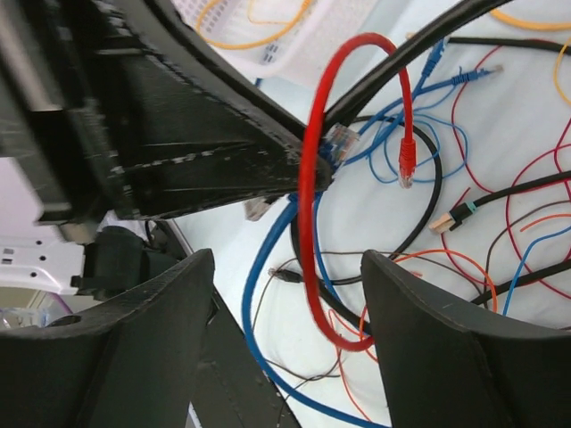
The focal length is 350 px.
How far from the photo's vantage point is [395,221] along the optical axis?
1.149 ft

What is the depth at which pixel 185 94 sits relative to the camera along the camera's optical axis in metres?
0.119

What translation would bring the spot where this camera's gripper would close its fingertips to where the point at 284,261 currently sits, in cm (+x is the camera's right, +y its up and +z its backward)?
(-0.5, -3.7, -26.7)

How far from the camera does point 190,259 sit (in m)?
0.127

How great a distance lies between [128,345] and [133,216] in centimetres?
7.4

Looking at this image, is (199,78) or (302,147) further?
(302,147)

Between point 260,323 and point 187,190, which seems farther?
point 260,323

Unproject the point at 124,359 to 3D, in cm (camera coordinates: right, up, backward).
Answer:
(-3.3, -2.9, -6.9)

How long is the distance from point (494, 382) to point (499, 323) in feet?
0.065

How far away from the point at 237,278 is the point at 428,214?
0.249 meters

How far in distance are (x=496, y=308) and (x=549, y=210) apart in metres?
0.089

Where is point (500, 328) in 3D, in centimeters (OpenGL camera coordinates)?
(4.0, -2.1, -6.6)

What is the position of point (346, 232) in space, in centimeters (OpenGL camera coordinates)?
(6.2, -1.7, -37.9)

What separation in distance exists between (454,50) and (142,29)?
353mm

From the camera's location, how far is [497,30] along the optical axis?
1.100 feet

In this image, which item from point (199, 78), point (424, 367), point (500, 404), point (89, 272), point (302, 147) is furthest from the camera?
point (89, 272)

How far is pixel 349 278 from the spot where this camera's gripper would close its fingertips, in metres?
0.225

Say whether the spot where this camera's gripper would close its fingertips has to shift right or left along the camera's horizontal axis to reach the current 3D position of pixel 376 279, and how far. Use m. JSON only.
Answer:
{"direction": "right", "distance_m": 0.032}

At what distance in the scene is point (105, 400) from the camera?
0.213 ft

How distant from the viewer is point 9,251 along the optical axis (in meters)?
0.353

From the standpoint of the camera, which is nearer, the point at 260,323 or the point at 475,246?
the point at 475,246

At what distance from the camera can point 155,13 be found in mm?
116

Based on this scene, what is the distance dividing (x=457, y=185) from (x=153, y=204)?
282 millimetres

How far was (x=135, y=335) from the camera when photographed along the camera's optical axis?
74 millimetres

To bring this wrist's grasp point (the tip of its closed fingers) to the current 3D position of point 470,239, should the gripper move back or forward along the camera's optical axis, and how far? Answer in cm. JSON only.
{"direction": "forward", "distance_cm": 15.7}

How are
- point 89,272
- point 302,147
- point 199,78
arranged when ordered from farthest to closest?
point 89,272 → point 302,147 → point 199,78

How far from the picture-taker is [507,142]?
0.308 metres
